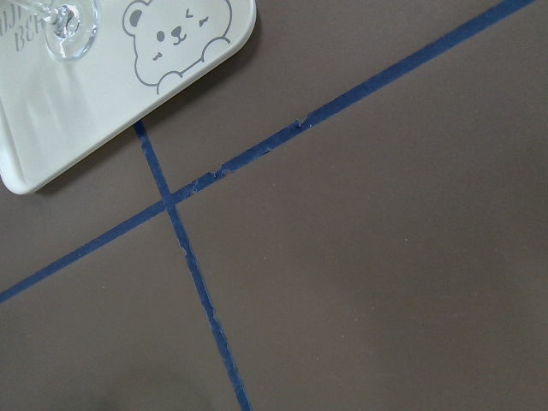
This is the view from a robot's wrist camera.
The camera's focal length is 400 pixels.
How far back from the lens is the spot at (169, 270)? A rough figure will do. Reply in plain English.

Roughly 0.34 m.

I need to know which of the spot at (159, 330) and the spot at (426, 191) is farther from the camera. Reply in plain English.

That's the spot at (159, 330).

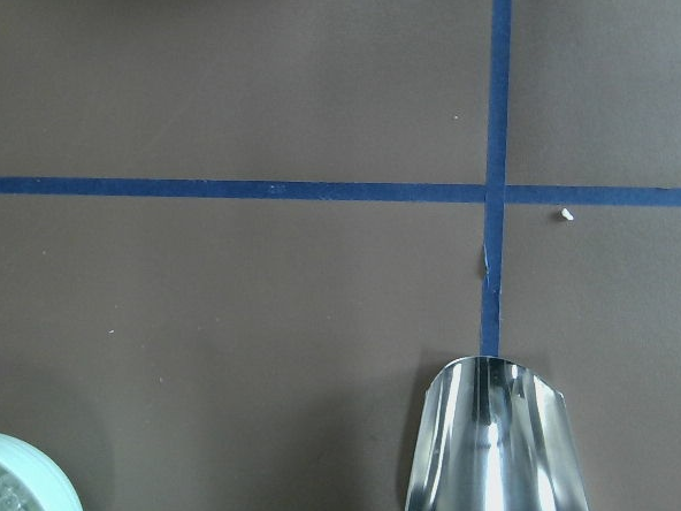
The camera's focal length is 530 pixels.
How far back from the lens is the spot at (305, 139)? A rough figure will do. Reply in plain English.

Roughly 0.30 m.

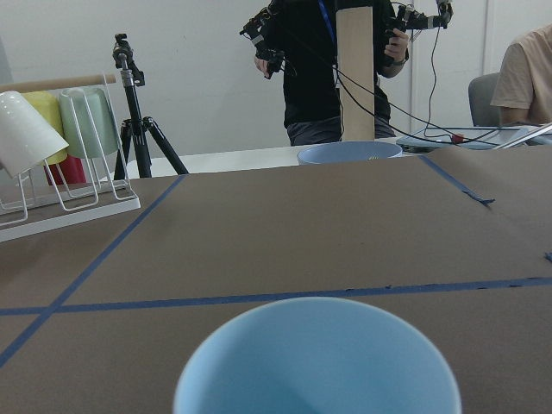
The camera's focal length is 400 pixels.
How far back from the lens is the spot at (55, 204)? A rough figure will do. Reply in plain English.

Roughly 0.58 m.

